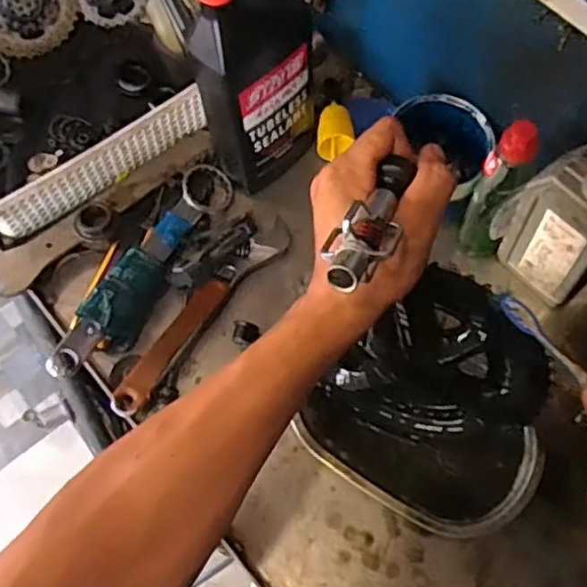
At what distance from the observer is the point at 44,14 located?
29.40 inches

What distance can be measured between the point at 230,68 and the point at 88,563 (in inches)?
14.87

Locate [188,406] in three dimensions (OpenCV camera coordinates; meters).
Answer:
(-0.059, 0.064, 0.382)

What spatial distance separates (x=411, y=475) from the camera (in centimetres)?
57.7

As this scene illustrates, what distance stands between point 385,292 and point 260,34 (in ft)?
0.902

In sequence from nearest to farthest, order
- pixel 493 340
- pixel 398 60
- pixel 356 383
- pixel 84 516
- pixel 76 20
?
pixel 84 516
pixel 493 340
pixel 356 383
pixel 398 60
pixel 76 20

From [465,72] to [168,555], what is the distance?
1.573 ft

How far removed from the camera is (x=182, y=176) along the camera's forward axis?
0.689 m

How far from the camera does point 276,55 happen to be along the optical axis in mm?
569

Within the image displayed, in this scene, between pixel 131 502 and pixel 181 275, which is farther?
pixel 181 275

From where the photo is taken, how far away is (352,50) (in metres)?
0.743

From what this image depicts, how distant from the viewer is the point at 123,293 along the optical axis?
61.0 cm

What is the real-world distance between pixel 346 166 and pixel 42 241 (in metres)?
0.383

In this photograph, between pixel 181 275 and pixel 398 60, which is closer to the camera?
pixel 181 275

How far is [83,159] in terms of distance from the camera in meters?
0.638

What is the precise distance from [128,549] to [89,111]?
1.761 ft

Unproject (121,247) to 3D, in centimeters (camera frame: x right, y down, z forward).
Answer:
(-16.6, -4.5, 65.4)

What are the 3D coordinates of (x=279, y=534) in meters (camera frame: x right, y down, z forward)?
(-0.011, 0.197, 0.557)

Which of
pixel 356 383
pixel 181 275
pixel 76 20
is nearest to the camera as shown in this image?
pixel 356 383

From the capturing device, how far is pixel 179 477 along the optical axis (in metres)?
0.359

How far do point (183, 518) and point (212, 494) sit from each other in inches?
0.72

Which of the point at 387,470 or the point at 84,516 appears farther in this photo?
the point at 387,470

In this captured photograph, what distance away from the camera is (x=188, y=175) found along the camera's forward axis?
0.687 metres
